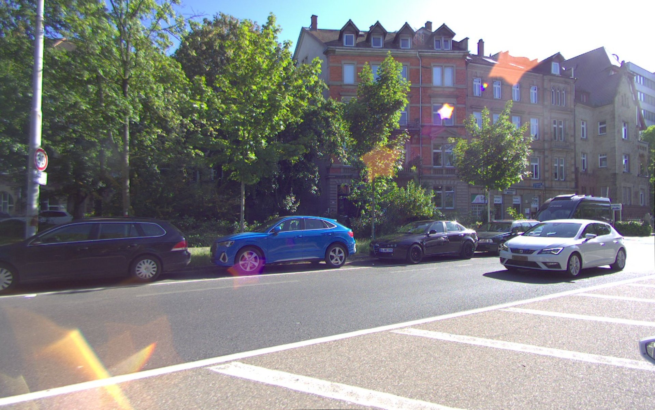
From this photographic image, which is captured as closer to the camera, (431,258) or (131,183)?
(431,258)

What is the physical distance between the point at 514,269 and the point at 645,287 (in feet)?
8.59

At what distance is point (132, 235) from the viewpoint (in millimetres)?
7788

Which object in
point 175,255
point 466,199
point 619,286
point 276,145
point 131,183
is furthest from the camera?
point 466,199

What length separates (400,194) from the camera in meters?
19.6

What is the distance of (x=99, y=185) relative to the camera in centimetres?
1564

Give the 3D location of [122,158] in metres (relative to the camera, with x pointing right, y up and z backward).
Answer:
(-8.28, 1.89, -13.42)

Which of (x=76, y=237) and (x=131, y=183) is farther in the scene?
(x=131, y=183)

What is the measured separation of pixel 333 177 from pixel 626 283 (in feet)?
82.6

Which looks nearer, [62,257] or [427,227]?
[62,257]

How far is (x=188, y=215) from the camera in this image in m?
15.2

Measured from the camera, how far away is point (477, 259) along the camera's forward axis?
1091 cm

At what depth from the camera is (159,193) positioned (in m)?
16.3

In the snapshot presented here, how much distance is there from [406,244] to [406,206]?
10089mm

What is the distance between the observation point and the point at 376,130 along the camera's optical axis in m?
13.9

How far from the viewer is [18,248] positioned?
22.0 feet

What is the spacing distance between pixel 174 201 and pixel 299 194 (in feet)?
69.4

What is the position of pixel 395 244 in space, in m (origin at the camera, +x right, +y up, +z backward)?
(2.18, -1.19, -11.12)

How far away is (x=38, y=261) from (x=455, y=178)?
30986mm

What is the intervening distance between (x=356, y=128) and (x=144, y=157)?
10265mm

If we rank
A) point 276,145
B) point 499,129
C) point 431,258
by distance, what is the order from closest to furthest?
point 431,258, point 276,145, point 499,129

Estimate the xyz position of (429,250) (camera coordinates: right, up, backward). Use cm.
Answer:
(396, -166, -1339)

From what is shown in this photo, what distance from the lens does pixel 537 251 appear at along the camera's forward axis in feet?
28.9
